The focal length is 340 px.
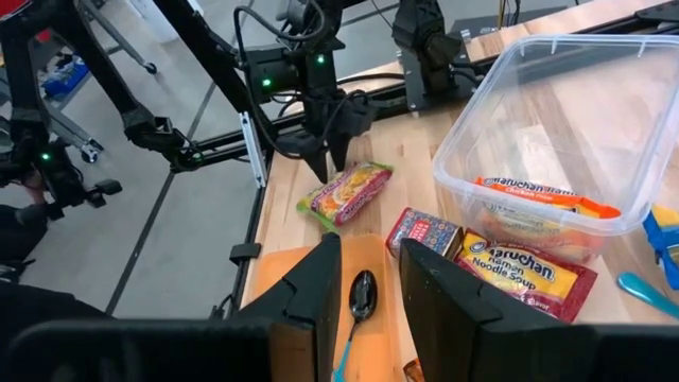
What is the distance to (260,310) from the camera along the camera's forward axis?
62 millimetres

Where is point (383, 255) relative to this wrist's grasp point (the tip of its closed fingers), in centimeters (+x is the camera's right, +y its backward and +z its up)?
(4.8, -35.7, -6.5)

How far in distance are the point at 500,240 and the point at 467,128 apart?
0.463 feet

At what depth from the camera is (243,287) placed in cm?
56.1

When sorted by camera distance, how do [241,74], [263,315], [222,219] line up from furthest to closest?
1. [222,219]
2. [241,74]
3. [263,315]

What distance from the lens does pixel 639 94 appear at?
19.87 inches

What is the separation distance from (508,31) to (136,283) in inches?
82.52

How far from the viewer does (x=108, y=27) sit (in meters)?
3.539

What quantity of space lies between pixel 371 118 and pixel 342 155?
0.100 metres

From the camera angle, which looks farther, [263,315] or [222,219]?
[222,219]

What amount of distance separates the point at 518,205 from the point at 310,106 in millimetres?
317

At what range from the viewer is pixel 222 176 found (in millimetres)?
2231

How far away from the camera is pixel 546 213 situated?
300mm

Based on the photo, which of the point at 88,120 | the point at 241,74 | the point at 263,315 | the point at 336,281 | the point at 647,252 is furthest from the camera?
the point at 88,120

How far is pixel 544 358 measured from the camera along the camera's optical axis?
0.043 meters

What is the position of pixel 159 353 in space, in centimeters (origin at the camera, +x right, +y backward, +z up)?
(-1.8, -3.5, -1.6)

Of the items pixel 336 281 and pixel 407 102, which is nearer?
pixel 336 281

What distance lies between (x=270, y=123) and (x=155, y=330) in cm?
72.8

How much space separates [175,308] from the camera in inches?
67.59

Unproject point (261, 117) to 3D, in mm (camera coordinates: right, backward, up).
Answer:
(-160, -706, 154)

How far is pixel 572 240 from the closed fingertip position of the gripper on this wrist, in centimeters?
30.0

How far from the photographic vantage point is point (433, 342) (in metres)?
0.077

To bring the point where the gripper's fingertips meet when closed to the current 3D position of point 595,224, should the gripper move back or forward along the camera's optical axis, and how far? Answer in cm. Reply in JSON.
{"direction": "forward", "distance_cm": 17.3}

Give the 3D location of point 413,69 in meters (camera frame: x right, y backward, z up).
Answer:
(0.149, -0.699, 0.250)

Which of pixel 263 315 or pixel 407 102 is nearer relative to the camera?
pixel 263 315

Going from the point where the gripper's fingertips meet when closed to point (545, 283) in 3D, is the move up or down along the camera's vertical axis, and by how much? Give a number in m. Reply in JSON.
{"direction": "down", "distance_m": 0.078}

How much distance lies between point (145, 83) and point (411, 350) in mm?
4203
